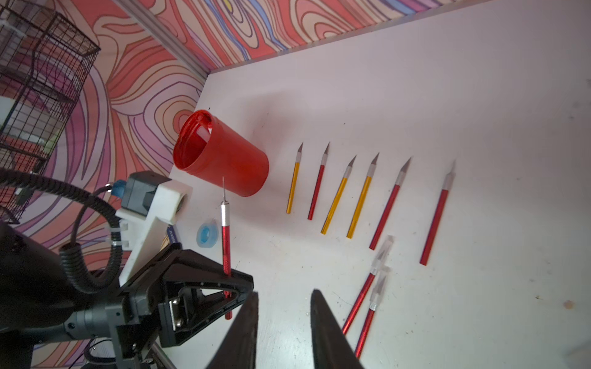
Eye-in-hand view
The red cup at (214, 155) within 10 cm of the fingers' ends? Yes or no? -> no
How far away from the fingertips is the translucent cap at (384, 250)? Give it in cm. -> 23.5 cm
